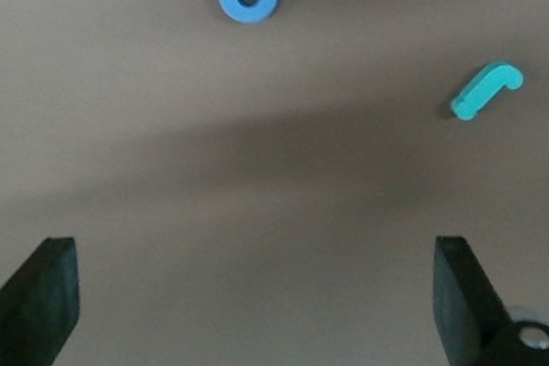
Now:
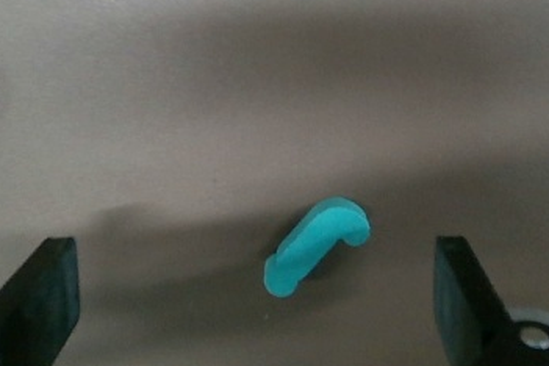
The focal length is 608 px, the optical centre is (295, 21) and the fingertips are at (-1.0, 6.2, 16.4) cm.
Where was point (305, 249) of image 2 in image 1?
[480, 92]
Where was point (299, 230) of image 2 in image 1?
[476, 81]
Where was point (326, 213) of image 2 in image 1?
[495, 70]
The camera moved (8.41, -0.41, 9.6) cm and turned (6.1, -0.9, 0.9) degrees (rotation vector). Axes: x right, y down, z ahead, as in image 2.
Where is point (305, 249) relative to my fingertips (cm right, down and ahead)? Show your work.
Match in image 1: (480, 92)
Lens distortion: small
With the camera's turn undone = (480, 92) rotated by (-6.1, 0.9, -0.9) degrees = (496, 156)
Disparity in x = 496 − 305 = 191 px
Pixels from centre = 496 − 295 = 201 px
Depth = (focal length × move right − pixels from centre × move ahead) / disparity = (608 × 8.41 − 201 × 9.6) / 191 = (5113.28 − 1929.6) / 191 = 3183.68 / 191 = 16.7 cm
Right of the camera = (x − centre x) × depth / focal length = (305 − 295) × 16.7 / 608 = 0.3 cm
Down from the camera = (y − centre y) × depth / focal length = (249 − 21) × 16.7 / 608 = 6.3 cm
Offset = (right, down, depth) − fingertips = (0.3, 6.3, 16.7) − (-1.0, 6.2, 16.4) = (1.3, 0.1, 0.3) cm
Between the fingers? yes
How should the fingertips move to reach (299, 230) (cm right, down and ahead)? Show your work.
Match in image 1: (476, 81)
Lens distortion: small
With the camera's turn undone = (476, 81) rotated by (-6.1, 0.9, -0.9) degrees = (491, 145)
Disparity in x = 491 − 299 = 192 px
Pixels from centre = 491 − 295 = 196 px
Depth = (focal length × move right − pixels from centre × move ahead) / disparity = (608 × 8.41 − 196 × 9.6) / 192 = (5113.28 − 1881.6) / 192 = 3231.68 / 192 = 16.8 cm
Right of the camera = (x − centre x) × depth / focal length = (299 − 295) × 16.8 / 608 = 0.1 cm
Down from the camera = (y − centre y) × depth / focal length = (230 − 21) × 16.8 / 608 = 5.8 cm
Offset = (right, down, depth) − fingertips = (0.1, 5.8, 16.8) − (-1.0, 6.2, 16.4) = (1.1, -0.4, 0.4) cm
Between the fingers? yes
